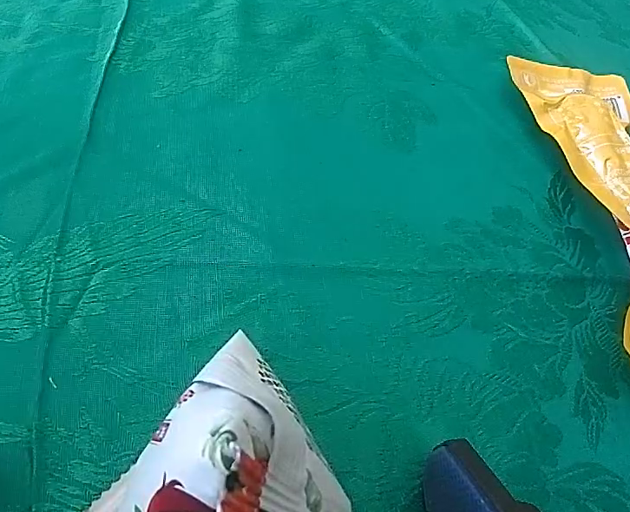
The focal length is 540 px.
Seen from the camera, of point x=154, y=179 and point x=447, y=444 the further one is point x=154, y=179.
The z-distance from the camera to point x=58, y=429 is 10.5 centimeters.
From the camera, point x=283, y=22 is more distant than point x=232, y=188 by 8.0 centimeters.
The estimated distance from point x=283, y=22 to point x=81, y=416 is 20.5 centimeters.
